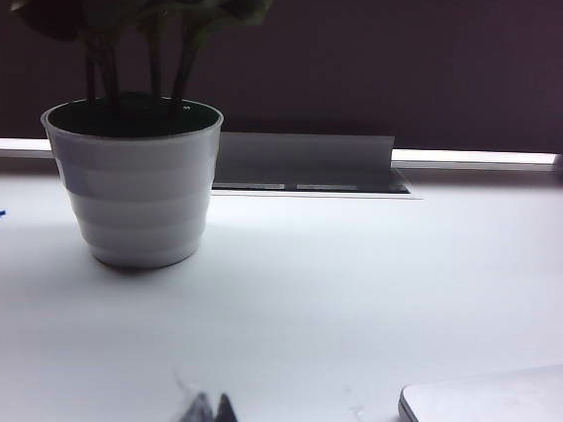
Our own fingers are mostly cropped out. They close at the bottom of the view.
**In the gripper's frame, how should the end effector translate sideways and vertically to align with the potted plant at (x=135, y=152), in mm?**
Move 89 millimetres left and 39 millimetres down.

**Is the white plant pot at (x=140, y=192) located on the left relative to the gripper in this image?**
yes

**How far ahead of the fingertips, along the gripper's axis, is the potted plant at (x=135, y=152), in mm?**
That'd be 281 millimetres.

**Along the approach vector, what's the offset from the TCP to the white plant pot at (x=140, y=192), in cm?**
About 29 centimetres along the axis.

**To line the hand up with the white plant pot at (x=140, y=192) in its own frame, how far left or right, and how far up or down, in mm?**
It's 92 millimetres left and 76 millimetres down.

